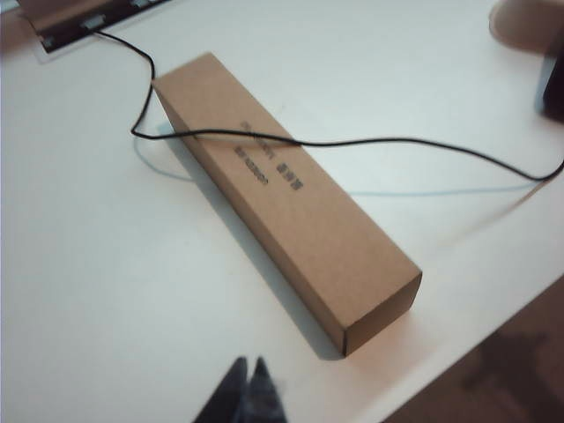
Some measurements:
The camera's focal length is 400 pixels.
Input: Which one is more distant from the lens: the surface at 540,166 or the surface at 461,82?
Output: The surface at 461,82
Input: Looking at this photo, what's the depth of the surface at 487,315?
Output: 30.7 centimeters
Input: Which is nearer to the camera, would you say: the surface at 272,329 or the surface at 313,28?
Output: The surface at 272,329
